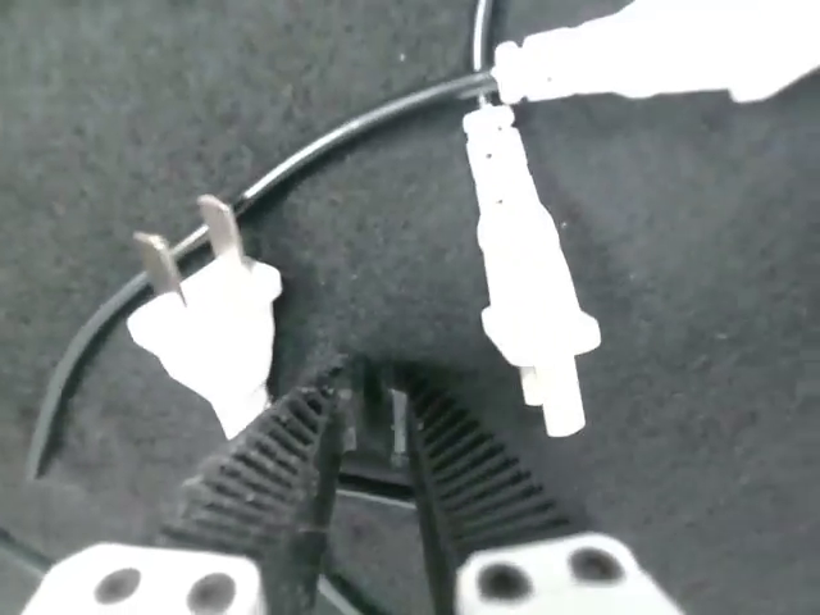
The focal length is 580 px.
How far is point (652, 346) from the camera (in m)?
0.110
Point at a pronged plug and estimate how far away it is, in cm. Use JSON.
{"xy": [212, 326], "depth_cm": 9.7}
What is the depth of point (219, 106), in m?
0.093
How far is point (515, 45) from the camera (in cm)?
8.7
